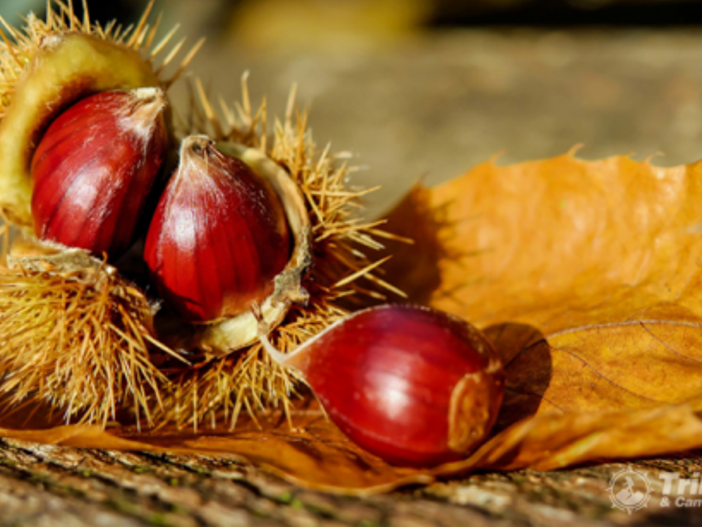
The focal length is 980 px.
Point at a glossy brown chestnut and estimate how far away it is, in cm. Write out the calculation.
Position in the image: (404, 383)
Edges: (263, 340), (498, 409)
Span in the image = √((498 − 263)² + (409 − 340)²) = 245 px
Actual span ≈ 3.7 cm
Distance = focal length × actual span ÷ span in the image = 980 × 3.7 ÷ 245 = 14.8 cm
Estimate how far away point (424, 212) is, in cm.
20.8
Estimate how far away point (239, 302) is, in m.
0.174
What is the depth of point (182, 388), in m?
0.173
